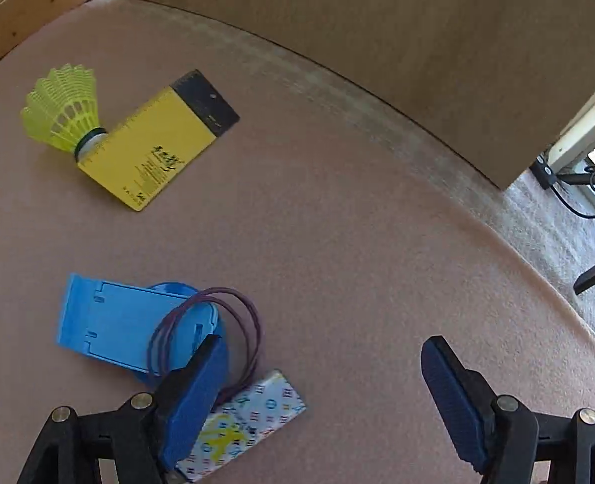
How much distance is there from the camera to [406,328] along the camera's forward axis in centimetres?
15.3

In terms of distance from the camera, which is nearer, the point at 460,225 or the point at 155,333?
the point at 155,333

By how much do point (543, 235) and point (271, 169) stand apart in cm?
22.8

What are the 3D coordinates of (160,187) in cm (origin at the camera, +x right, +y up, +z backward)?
(-8.0, 3.2, -16.6)

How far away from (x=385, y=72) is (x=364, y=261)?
0.174 m

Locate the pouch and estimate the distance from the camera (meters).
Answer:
[251,425], 0.114 meters

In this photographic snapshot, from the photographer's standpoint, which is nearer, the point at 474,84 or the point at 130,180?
the point at 130,180

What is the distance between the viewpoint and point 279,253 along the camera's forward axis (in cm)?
16.2

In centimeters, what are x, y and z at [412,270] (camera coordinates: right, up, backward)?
(6.6, -1.6, -16.8)

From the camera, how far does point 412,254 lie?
6.79 inches

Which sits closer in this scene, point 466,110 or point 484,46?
point 484,46

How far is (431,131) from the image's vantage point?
237 millimetres

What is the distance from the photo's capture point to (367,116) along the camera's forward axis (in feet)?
0.721

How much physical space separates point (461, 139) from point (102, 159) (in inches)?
10.42

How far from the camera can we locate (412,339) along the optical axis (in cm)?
15.0

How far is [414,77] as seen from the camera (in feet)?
0.710

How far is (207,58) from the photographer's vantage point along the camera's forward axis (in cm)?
22.9
